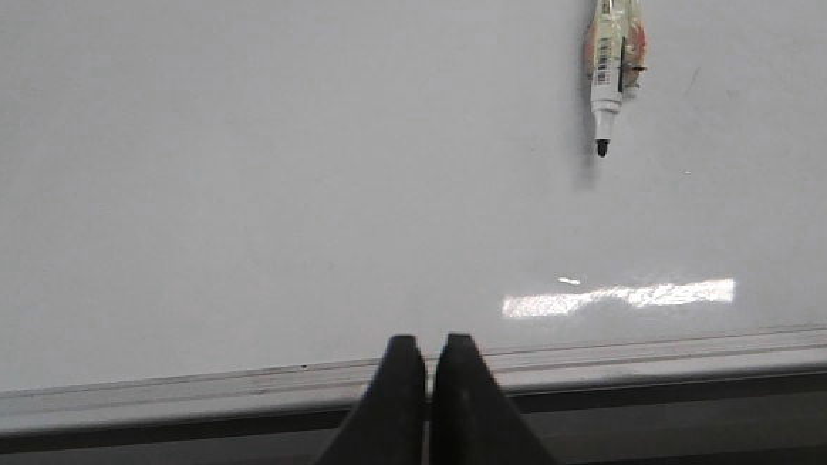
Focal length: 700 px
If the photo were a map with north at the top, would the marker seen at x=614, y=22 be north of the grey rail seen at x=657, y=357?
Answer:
yes
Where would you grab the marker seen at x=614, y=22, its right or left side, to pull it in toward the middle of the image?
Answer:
left
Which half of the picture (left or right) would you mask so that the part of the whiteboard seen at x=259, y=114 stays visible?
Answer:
right
